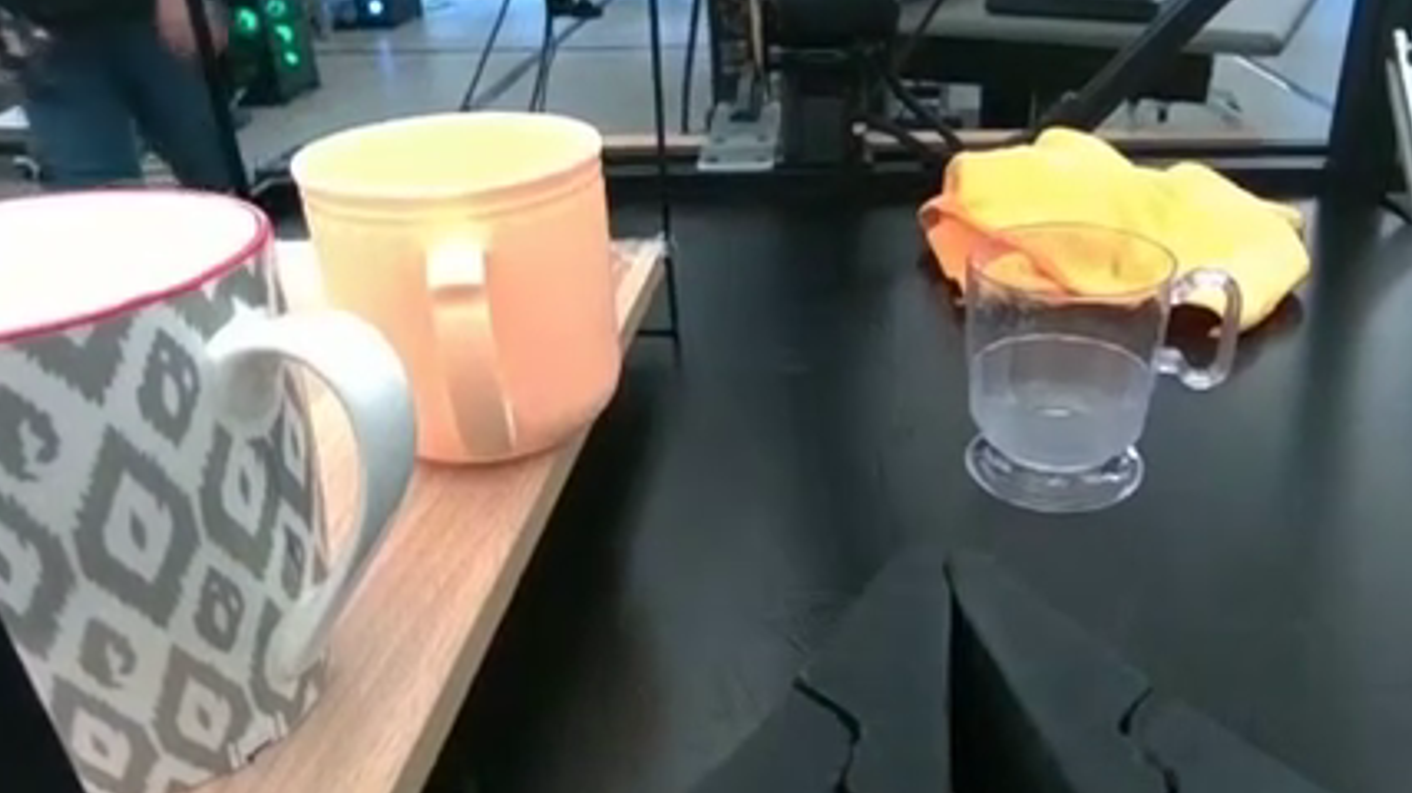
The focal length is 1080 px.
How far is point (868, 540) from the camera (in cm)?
36.9
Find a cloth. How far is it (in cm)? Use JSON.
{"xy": [1059, 180], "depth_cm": 58.7}
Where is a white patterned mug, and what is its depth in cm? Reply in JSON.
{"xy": [90, 345], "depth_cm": 15.0}
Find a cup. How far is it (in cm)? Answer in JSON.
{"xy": [1053, 411], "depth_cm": 39.0}
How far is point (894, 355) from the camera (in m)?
0.502
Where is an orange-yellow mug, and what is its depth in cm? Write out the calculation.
Position in the image: (457, 209)
Endpoints: (331, 300), (611, 274)
Size in pixels = √((611 - 331)² + (300 - 274)²) = 281 px
Real size ≈ 7.7 cm
Distance = focal length · real size / size in pixels = 1080 · 7.7 / 281 = 29.6 cm
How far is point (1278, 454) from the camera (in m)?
0.421
